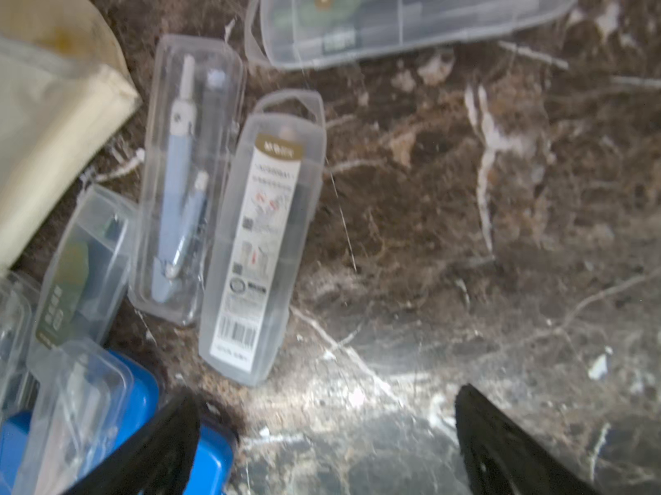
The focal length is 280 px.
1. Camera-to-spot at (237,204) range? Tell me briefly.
Roughly 13.7cm from the viewpoint.
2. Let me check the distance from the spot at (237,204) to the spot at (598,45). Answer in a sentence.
I'd say 16.8cm.
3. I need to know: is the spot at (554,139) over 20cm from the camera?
No.
